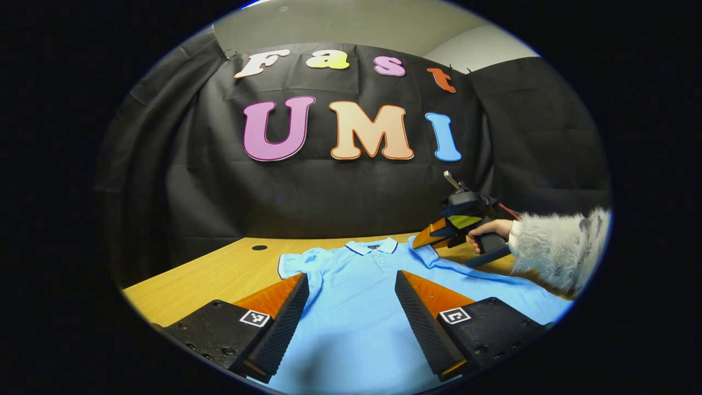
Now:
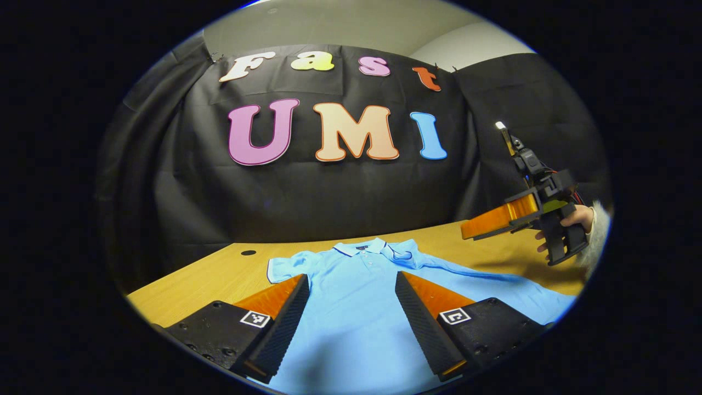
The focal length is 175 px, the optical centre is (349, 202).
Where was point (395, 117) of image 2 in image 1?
[410, 117]
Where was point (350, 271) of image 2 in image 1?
[361, 270]
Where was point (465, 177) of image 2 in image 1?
[479, 180]
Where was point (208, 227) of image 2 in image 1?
[219, 221]
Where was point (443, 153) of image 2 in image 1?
[457, 155]
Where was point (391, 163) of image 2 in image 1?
[406, 163]
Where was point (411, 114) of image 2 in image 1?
[426, 115]
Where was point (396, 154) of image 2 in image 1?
[411, 155]
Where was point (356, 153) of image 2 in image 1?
[371, 152]
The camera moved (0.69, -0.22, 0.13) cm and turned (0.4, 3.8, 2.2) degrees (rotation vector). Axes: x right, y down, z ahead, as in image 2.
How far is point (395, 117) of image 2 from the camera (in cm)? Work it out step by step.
Same point in image 1: (410, 117)
Lens distortion: too large to triangulate
Estimated depth ≈ 67.9 cm
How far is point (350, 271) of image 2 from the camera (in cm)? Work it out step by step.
Same point in image 1: (361, 270)
Lens distortion: too large to triangulate
Estimated depth ≈ 35.2 cm
